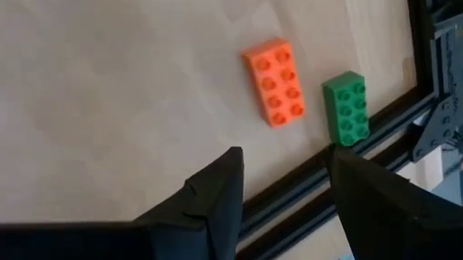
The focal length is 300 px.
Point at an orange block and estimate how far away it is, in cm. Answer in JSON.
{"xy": [269, 59], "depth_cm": 21.0}
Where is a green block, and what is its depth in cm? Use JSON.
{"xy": [344, 88], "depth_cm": 25.1}
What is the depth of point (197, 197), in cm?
6.6
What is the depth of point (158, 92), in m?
0.208
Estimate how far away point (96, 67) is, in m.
0.186
